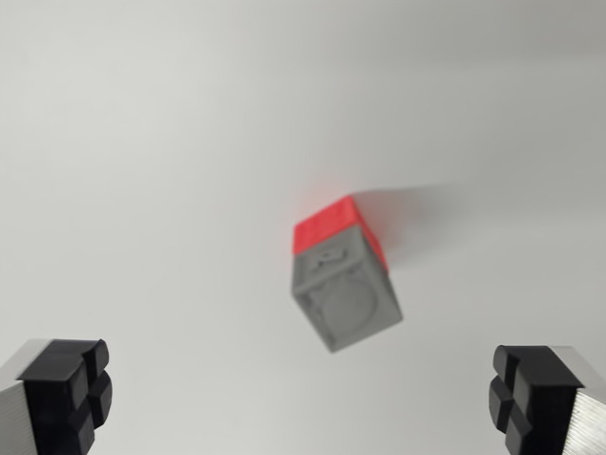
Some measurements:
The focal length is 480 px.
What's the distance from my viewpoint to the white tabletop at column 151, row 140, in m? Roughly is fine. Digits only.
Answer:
0.37
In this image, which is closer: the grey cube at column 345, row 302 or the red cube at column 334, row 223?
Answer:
grey cube
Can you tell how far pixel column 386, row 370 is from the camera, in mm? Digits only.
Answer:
453
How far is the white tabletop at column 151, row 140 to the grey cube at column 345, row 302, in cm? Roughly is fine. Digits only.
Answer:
20
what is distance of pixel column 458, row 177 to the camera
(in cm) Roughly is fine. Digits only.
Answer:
38
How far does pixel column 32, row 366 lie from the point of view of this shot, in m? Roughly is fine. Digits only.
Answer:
0.09
